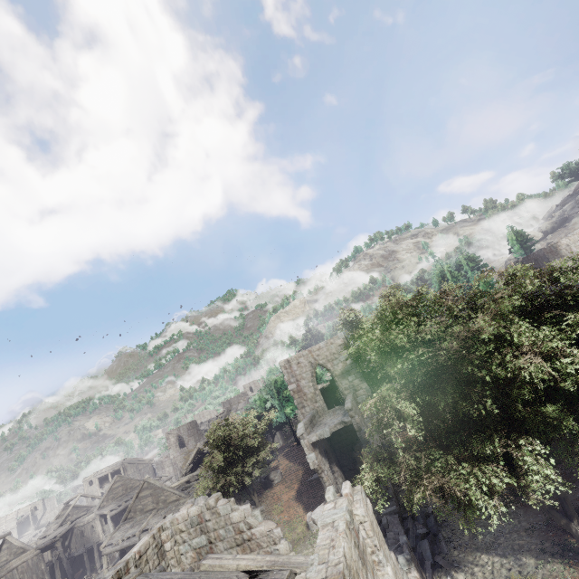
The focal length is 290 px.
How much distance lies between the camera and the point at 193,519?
44.3 ft

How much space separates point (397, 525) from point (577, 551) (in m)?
6.91

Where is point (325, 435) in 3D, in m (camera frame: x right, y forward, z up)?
(2.20, 17.80, -8.98)

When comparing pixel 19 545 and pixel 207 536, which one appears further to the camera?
pixel 19 545

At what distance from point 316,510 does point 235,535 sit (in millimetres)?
6770

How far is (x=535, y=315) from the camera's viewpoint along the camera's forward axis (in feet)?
28.8

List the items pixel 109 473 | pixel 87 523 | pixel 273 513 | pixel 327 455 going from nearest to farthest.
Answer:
pixel 327 455
pixel 273 513
pixel 87 523
pixel 109 473

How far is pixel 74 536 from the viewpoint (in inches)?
1596

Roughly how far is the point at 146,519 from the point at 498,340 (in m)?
34.7

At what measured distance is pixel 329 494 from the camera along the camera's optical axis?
8688mm

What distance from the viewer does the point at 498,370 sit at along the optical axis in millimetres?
7934

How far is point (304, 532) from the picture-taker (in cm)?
1903

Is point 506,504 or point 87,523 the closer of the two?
point 506,504

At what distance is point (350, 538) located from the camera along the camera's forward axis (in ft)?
22.5

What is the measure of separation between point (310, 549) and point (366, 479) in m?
11.5

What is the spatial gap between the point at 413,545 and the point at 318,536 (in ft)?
33.4

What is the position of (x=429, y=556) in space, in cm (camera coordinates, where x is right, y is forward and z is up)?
(623, 1291, -1192)

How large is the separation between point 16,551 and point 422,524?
4655cm

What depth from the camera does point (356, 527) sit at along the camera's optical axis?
770 cm

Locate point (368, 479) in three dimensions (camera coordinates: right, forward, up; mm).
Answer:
(2739, 10016, -6557)

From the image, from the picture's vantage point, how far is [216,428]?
24422mm

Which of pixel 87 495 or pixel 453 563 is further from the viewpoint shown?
pixel 87 495

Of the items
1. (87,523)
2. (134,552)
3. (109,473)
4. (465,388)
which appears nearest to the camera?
(465,388)
